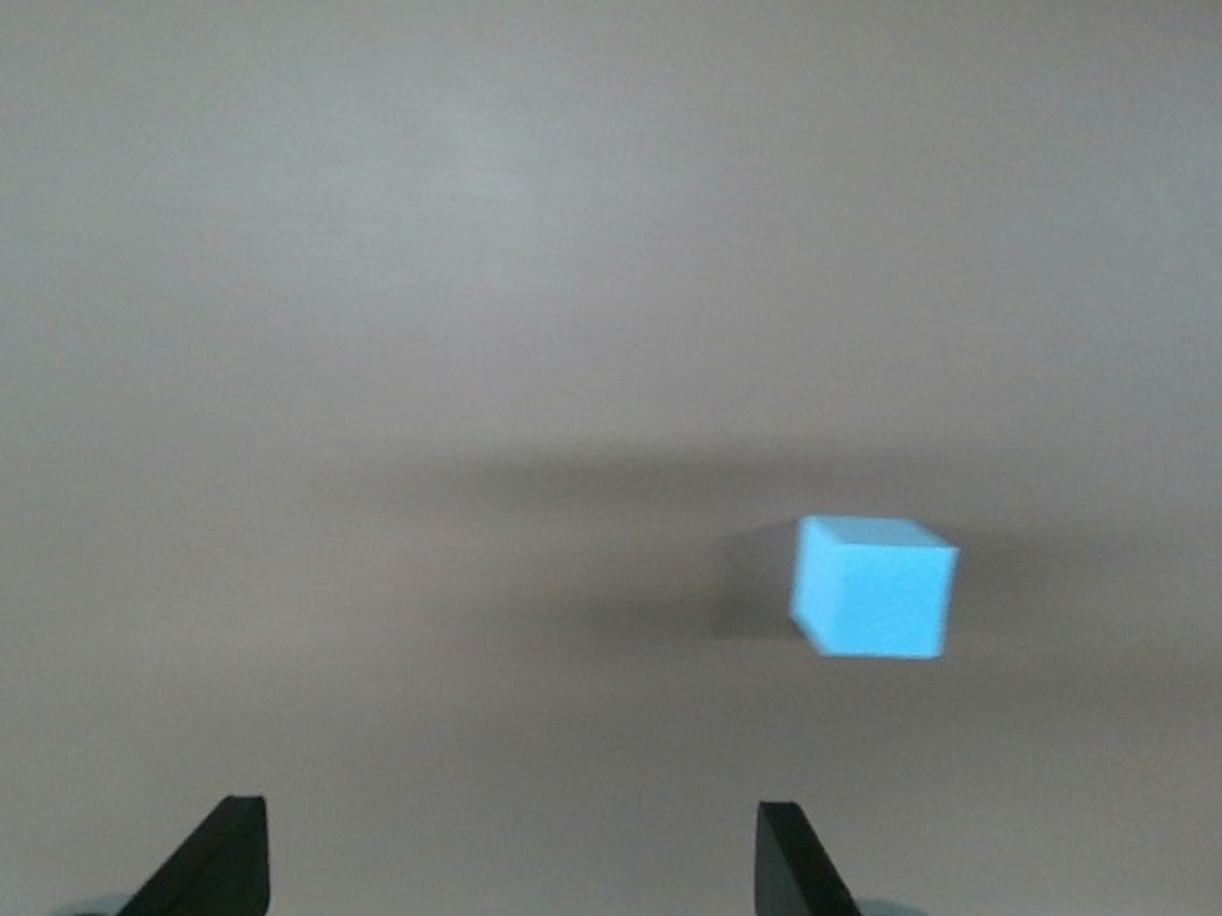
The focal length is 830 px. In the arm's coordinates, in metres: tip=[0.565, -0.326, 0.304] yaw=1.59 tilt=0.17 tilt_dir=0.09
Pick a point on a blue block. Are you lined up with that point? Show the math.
Blue block: pixel (872, 578)
Spot straight below the gripper: (541, 471)
Offset right in the image ≈ 0.166 m
Offset up in the image ≈ -0.044 m
Image right, in the arm's axes = (cos(yaw), sin(yaw)) = (cos(1.59), sin(1.59)) = (-0.019, 1.000)
Image up, in the arm's axes = (-sin(yaw), cos(yaw)) = (-1.000, -0.019)
Move = offset right × image right + offset up × image up = 0.166 × (-0.019, 1.000) + (-0.044) × (-1.000, -0.019) = (0.041, 0.167) m
Goal = tip + move = (0.565, -0.326) + (0.041, 0.167) = (0.606, -0.159) m
Distance to move = √(0.041² + 0.167²) = 0.172 m
Lined up (within 0.02 m)? 0.172 ≥ 0.02, so no
